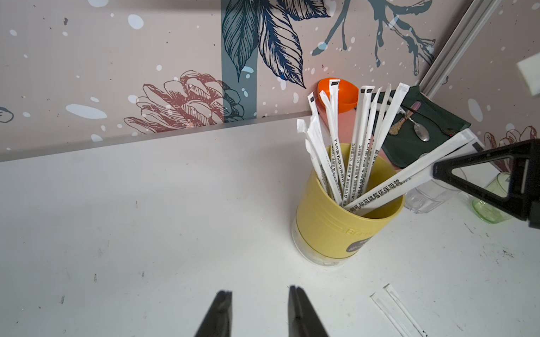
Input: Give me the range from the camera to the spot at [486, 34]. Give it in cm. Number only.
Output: 63.0
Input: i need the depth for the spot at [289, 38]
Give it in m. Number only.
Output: 0.535
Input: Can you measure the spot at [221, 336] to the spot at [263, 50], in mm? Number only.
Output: 543
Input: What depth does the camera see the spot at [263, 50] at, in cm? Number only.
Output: 52.7
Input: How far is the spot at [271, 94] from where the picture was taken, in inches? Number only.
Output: 24.1
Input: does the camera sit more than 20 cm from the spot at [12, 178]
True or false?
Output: True
